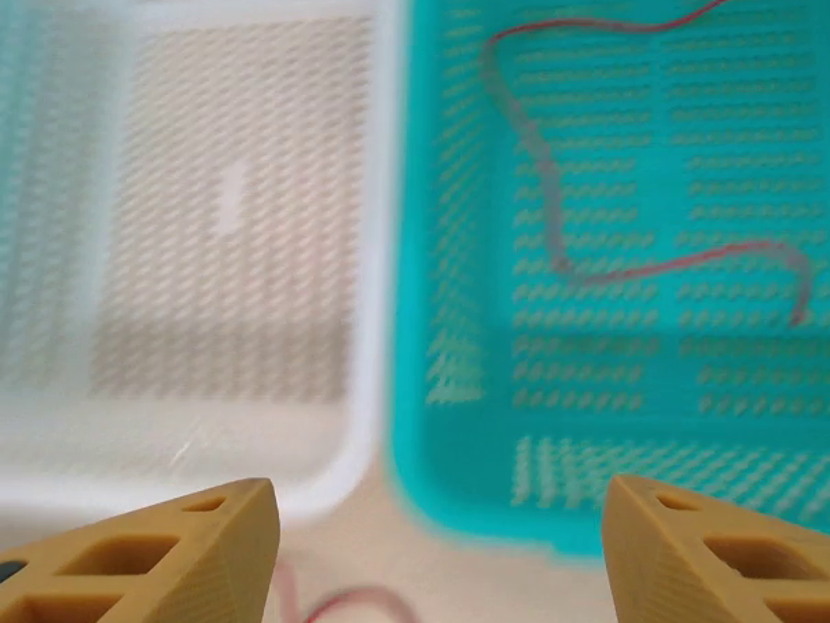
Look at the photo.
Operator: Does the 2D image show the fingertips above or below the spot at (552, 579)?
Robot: In the 2D image, the fingertips are above the spot at (552, 579).
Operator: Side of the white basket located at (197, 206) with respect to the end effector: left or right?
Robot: left
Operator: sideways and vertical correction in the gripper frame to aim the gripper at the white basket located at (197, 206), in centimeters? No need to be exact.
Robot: The gripper should go 16 cm to the left and 3 cm down.
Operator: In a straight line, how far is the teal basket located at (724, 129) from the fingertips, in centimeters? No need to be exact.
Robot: Distance is 31 cm.
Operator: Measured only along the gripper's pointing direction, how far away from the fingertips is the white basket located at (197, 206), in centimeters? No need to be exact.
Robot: Roughly 28 cm ahead of the tips.
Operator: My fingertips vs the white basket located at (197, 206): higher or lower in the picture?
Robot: The fingertips are lower in the picture.
